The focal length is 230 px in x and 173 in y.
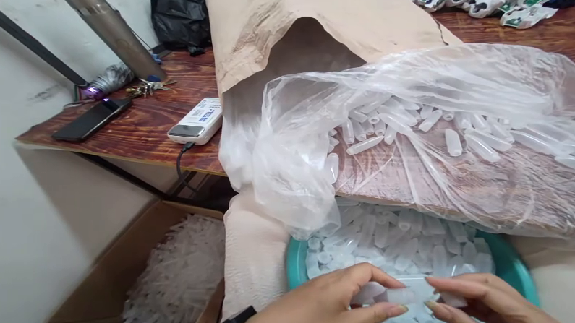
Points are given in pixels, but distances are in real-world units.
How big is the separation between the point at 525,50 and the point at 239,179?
445 millimetres

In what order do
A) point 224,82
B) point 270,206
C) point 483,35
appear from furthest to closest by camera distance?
1. point 483,35
2. point 224,82
3. point 270,206

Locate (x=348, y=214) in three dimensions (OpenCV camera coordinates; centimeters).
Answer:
(10.1, 11.7, 36.6)

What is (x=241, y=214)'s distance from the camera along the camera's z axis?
0.35 m

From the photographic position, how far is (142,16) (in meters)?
0.72

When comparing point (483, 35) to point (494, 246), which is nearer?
point (494, 246)

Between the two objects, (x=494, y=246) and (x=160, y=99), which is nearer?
(x=494, y=246)

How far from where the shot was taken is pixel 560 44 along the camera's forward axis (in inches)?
18.88

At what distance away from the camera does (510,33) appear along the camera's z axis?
1.807 feet

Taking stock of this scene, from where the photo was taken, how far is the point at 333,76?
26.9cm

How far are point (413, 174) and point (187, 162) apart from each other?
36.7 centimetres

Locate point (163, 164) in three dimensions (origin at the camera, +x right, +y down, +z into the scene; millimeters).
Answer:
(-211, 7, 410)

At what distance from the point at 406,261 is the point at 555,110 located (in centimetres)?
38.8

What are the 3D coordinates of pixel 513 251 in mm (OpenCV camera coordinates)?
(303, 161, 276)

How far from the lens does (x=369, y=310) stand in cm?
20.2

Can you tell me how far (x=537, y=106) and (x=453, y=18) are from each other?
623mm

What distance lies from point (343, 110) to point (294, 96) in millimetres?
76

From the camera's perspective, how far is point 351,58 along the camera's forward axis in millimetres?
372

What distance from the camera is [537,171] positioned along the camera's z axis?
0.912 feet

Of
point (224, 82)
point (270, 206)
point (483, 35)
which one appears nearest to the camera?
point (270, 206)

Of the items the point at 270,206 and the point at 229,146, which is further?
the point at 229,146

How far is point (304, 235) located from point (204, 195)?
905 mm

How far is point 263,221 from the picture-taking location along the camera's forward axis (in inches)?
13.18
